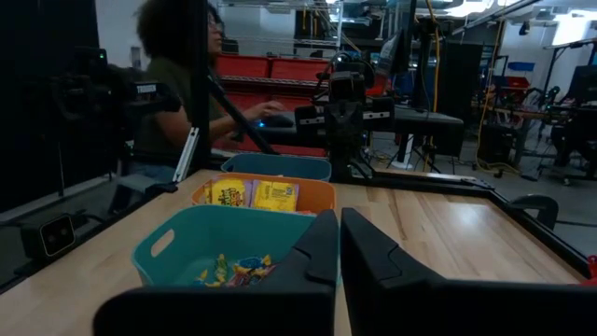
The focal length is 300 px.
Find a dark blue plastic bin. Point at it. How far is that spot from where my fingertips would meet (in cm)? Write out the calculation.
Where the fingertips would meet: pixel (330, 221), depth: about 10.9 cm
Dark blue plastic bin: pixel (308, 168), depth: about 65.2 cm
Ahead = object depth - fingertip depth = 65.2 - 10.9 = 54.3 cm
Right of the fingertips: about 0.5 cm
Down from the fingertips: about -2.2 cm
Total distance = sqrt(ahead^2 + right^2 + down^2) = sqrt(54.3^2 + 0.5^2 + (-2.2)^2) = 54.3 cm
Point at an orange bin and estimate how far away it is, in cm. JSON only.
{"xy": [315, 190], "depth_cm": 51.3}
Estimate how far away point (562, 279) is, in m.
0.43
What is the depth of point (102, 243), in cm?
43.5
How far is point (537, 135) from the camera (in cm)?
449.3
